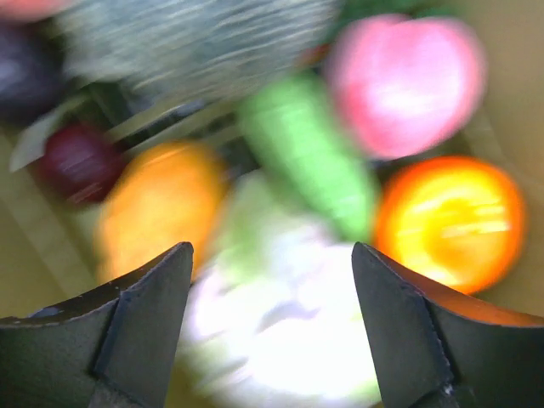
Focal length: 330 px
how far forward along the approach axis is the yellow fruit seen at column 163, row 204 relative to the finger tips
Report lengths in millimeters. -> 35 millimeters
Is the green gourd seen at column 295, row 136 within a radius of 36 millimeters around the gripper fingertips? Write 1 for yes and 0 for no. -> 0
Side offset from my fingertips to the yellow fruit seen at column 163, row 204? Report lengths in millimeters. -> left 58 millimeters
